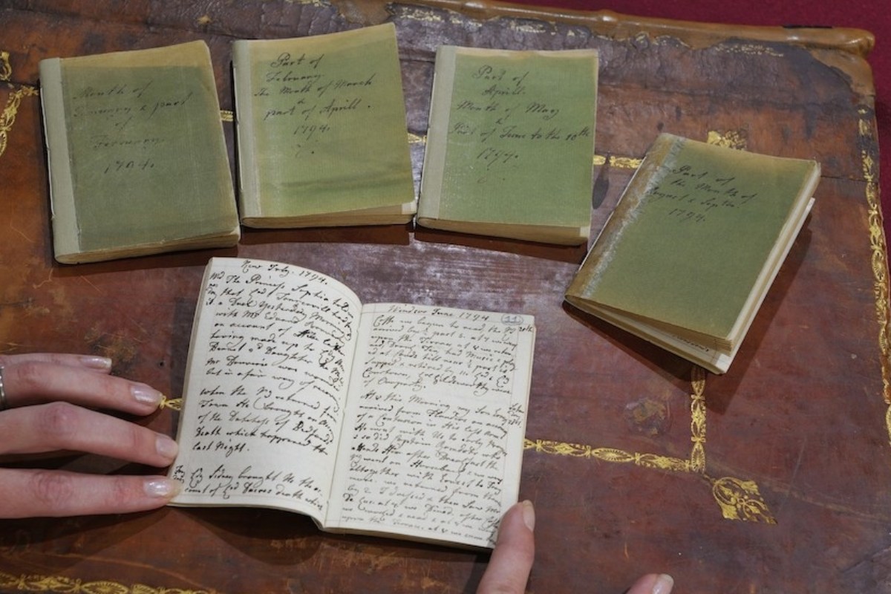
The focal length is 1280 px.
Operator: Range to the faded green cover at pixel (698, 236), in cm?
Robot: About 58.3 cm.
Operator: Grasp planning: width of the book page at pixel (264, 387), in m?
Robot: 0.066 m
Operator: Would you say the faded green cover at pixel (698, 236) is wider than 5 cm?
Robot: yes
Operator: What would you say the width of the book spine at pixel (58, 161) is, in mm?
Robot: My estimate is 11 mm.
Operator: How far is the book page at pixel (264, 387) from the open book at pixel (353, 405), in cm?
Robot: Roughly 4.0 cm.
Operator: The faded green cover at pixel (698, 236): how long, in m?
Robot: I'd say 0.126 m.
